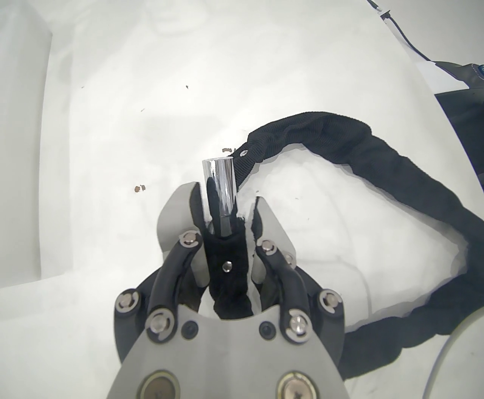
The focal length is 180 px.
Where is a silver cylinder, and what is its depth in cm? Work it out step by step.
Location: (221, 186)
Edge pixels: (217, 158), (227, 236)
Size in the image = √((227 - 217)² + (236 - 158)²) = 79 px
Actual size ≈ 4.8 cm
Depth = focal length × actual size / size in the image = 180 × 4.8 / 79 = 10.9 cm
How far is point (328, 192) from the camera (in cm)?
13.9
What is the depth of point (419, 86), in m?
0.156
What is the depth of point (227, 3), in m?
0.187
